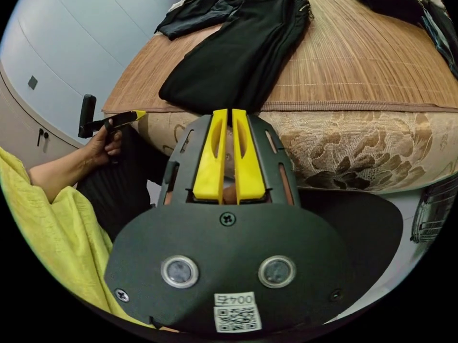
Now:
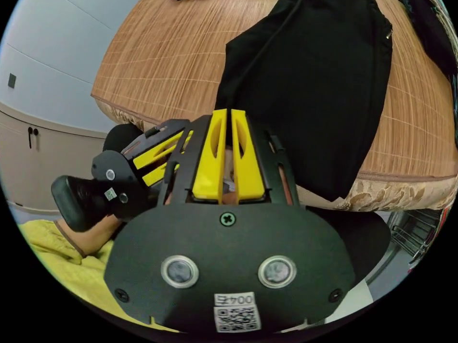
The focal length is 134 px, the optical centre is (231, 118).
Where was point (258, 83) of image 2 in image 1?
[190, 66]
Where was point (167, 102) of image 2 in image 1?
[148, 98]
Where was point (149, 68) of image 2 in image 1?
[144, 84]
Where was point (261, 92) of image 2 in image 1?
[191, 70]
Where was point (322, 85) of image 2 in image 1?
[231, 55]
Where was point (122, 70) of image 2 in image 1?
[127, 90]
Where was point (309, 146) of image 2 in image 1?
[215, 89]
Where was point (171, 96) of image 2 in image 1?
[151, 94]
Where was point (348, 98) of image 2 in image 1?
[249, 55]
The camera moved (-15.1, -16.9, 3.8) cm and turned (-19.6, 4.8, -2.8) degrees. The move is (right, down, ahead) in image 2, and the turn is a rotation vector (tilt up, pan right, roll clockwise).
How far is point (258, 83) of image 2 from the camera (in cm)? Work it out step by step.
In image 1: (190, 66)
Lens distortion: small
With the camera's turn undone = (190, 66) rotated by (19.6, -4.8, 2.8) degrees = (170, -4)
Shift in x = 170 − 258 = -88 px
Pixels from centre = 170 − 231 = -61 px
Depth = (focal length × move right − pixels from centre × move ahead) / shift = (134 × (-15.1) − (-61) × 3.8) / (-88) = (-2023.4 − (-231.8)) / (-88) = -1791.6 / (-88) = 20.4 cm
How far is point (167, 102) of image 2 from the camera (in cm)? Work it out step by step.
In image 1: (148, 98)
Lens distortion: too large to triangulate
Estimated depth ≈ 28.6 cm
